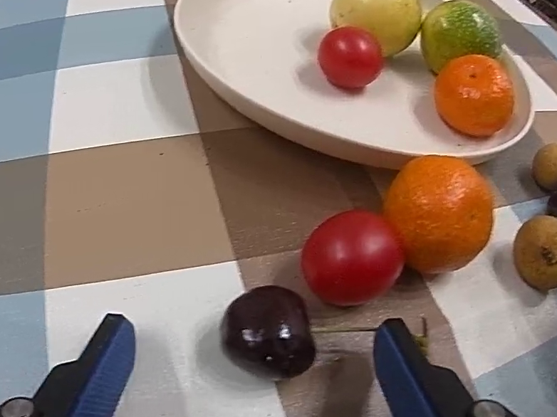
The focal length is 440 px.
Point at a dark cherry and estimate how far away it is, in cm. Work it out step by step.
Location: (267, 332)
Endpoints: (255, 287), (277, 377)
Apparent span = sqrt((277 - 255)^2 + (377 - 287)^2) = 93 px
Physical span ≈ 2.9 cm
Distance = focal length * physical span / apparent span = 440 * 2.9 / 93 = 13.7 cm
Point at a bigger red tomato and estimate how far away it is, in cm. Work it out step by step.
Location: (352, 257)
Endpoints: (308, 287), (394, 229)
Apparent span = sqrt((394 - 308)^2 + (287 - 229)^2) = 104 px
Physical span ≈ 3.6 cm
Distance = focal length * physical span / apparent span = 440 * 3.6 / 104 = 15.2 cm
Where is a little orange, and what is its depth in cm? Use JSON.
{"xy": [474, 95], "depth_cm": 20.3}
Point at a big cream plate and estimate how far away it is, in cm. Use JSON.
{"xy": [251, 48], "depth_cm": 25.0}
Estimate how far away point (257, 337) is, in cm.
12.6
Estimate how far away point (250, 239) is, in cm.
17.2
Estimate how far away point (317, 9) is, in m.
0.291
